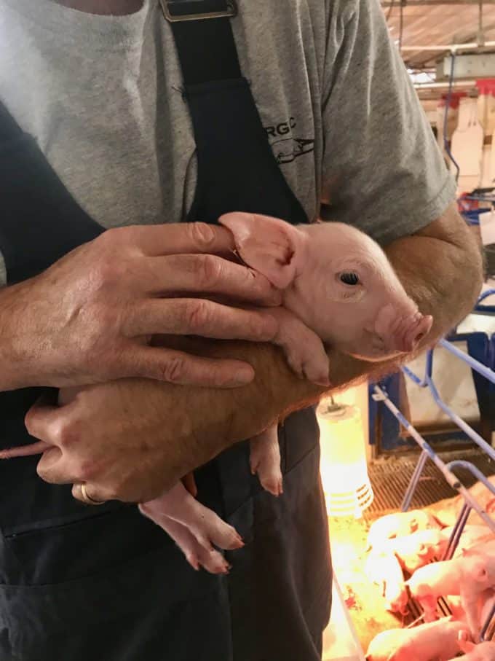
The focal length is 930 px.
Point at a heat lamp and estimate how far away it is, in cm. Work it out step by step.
Position in the image: (343, 459)
Edges: (331, 396), (350, 514)
Apparent size = √((350 - 331)² + (514 - 396)²) = 120 px
Actual size ≈ 28.0 cm
Depth = focal length × actual size / apparent size = 930 × 28.0 / 120 = 217.0 cm
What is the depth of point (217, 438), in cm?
88.6
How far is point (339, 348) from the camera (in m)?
0.964
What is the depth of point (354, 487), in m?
2.197
